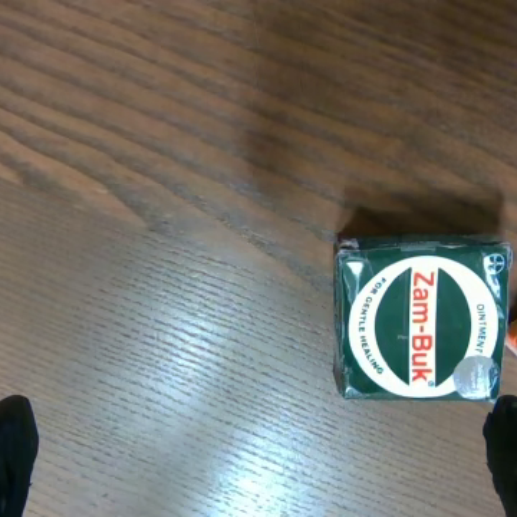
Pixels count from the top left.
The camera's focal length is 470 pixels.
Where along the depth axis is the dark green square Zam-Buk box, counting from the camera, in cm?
17.2

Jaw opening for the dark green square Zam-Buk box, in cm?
6.2

